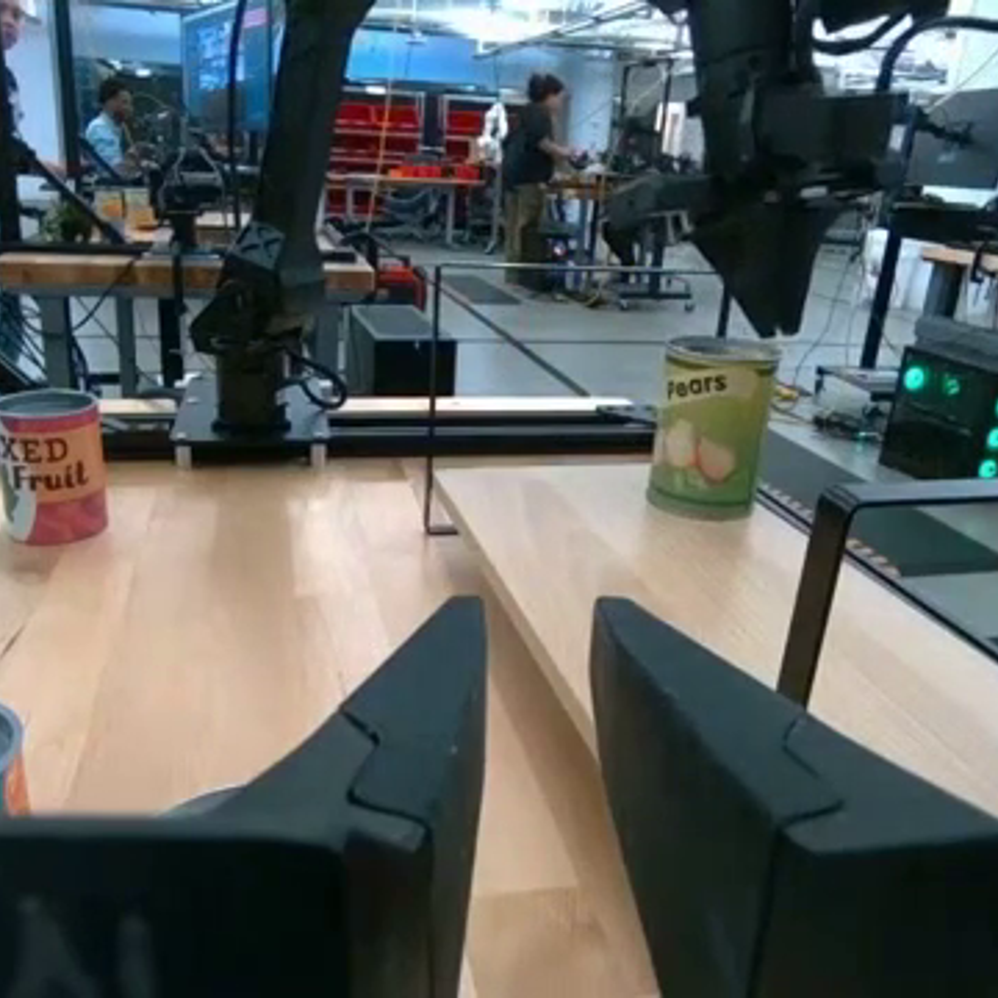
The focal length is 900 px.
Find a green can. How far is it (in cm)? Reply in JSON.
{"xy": [719, 370], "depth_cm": 51.2}
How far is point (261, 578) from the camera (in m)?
0.54
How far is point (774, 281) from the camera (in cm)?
52.5
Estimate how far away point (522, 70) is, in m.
4.21
